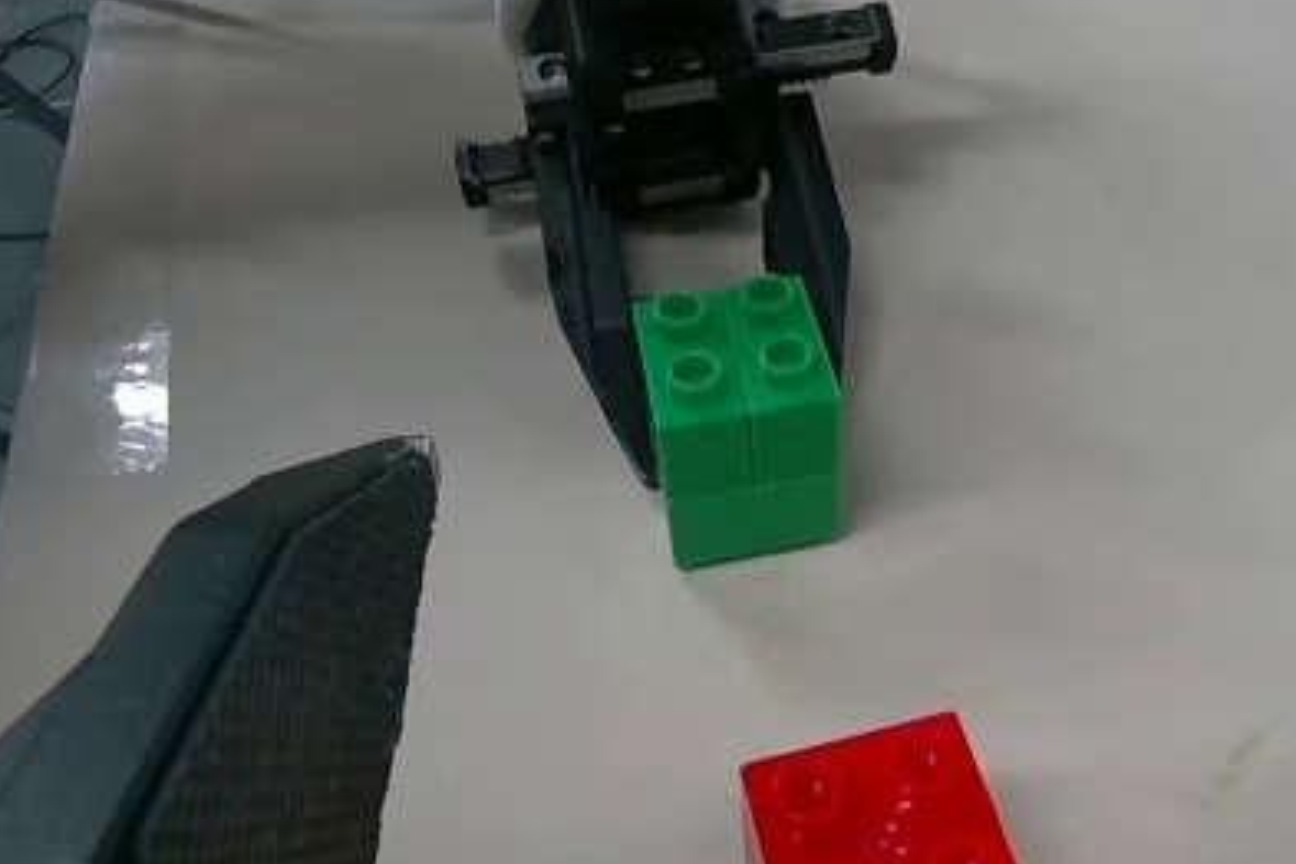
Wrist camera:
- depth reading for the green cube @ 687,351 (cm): 21.6
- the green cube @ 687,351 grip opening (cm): 1.5
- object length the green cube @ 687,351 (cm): 3.4
